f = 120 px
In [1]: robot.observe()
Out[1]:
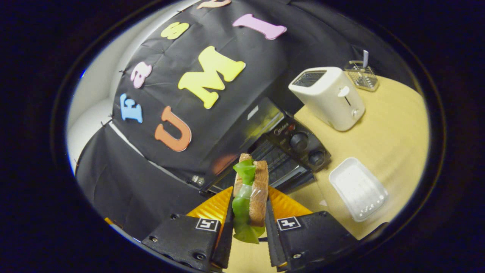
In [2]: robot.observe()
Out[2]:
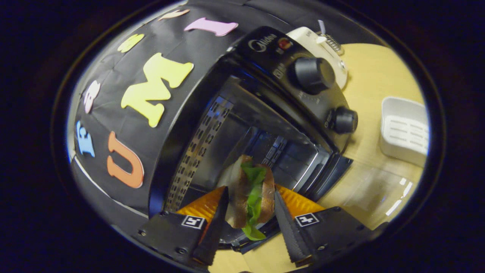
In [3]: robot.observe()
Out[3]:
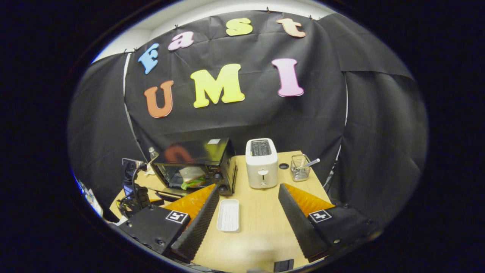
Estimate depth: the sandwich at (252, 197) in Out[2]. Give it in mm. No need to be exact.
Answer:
104 mm
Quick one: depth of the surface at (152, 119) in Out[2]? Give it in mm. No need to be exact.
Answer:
416 mm
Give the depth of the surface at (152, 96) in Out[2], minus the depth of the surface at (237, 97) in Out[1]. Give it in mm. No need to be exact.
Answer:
-211 mm
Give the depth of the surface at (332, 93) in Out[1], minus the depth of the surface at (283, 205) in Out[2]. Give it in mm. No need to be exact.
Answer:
109 mm
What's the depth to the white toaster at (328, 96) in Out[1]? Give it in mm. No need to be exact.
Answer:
199 mm
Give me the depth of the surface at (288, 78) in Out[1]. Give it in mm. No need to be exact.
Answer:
513 mm
